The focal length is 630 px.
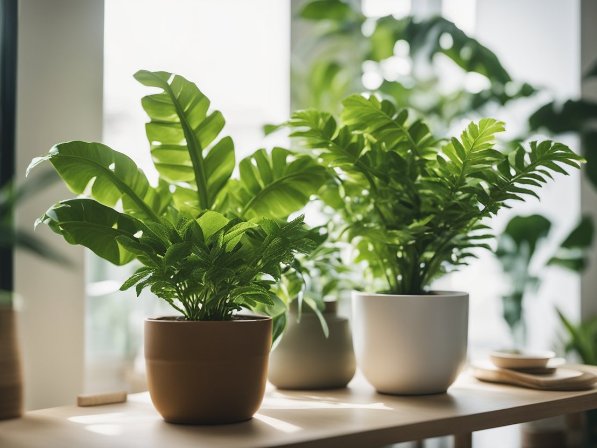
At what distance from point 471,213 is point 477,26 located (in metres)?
1.71

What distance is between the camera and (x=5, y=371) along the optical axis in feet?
3.04

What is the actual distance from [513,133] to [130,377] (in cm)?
166

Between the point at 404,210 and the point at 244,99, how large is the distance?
84 centimetres

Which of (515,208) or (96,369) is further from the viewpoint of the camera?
(515,208)

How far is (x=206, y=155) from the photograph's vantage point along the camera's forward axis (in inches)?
40.7

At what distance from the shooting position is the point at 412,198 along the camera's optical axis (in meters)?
1.09

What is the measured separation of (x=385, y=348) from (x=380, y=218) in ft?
0.74

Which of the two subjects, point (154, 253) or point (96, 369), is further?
point (96, 369)

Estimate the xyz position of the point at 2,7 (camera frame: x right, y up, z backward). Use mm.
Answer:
(-591, 433, -1267)

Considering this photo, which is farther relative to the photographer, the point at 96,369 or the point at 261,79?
the point at 261,79

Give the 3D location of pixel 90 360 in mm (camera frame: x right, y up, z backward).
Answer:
(-493, -324, -1504)

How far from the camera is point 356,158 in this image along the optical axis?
3.52ft

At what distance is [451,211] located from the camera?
105 cm

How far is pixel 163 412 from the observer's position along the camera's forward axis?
35.3 inches

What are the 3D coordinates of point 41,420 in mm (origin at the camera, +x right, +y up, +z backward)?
(-376, -287, -928)

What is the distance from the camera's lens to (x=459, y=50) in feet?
6.13

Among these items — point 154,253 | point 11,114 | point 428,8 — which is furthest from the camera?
point 428,8

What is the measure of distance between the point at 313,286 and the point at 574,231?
3.92 feet

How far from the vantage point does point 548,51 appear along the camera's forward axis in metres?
2.32

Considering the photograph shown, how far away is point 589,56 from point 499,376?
1510 mm

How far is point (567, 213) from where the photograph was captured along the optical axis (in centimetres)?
224

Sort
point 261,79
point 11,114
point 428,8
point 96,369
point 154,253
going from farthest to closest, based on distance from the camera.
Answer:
1. point 428,8
2. point 261,79
3. point 96,369
4. point 11,114
5. point 154,253
